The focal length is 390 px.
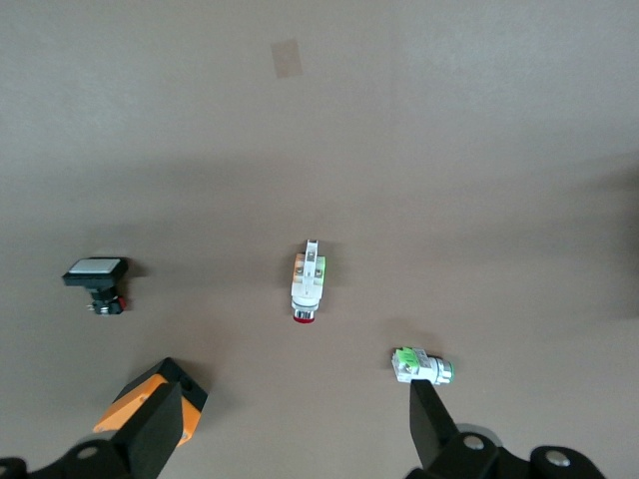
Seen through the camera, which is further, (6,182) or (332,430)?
(332,430)

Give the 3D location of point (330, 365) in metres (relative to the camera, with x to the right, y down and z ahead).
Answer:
(0.010, 0.142, 0.450)

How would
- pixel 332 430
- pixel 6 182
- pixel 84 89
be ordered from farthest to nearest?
pixel 332 430 → pixel 6 182 → pixel 84 89

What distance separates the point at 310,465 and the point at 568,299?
1.228 feet

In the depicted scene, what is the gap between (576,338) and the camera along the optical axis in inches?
17.25

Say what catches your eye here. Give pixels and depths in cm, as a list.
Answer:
- white cap (97, 276): 37.6 cm
- red button (309, 283): 37.7 cm

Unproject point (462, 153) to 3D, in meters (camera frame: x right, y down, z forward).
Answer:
(0.134, -0.087, 0.370)

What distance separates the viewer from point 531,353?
0.445 meters

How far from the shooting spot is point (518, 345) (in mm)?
441

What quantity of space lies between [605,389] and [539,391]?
0.258 feet

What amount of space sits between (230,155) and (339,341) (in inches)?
9.22

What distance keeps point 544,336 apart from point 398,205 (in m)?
0.234

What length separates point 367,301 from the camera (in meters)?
0.422

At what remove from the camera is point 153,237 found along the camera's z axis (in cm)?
39.7

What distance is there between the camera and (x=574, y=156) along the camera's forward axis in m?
0.371

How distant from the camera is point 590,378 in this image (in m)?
0.456

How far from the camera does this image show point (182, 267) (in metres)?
0.408

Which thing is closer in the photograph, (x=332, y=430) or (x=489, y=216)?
(x=489, y=216)
